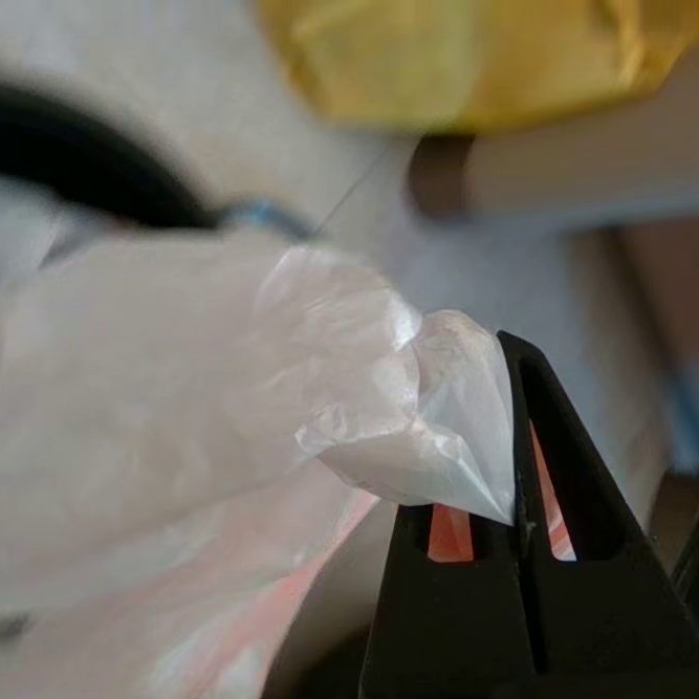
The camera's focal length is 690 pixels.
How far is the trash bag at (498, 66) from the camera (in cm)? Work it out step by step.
True size ≈ 38.7 cm
Opposite edges: (283, 66), (672, 66)
Size in the image = 672 − 283 = 389 px
Depth = focal length × true size / size in the image = 690 × 38.7 / 389 = 68.6 cm
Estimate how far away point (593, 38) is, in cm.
57.1
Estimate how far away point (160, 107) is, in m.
0.654
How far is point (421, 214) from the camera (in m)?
0.928
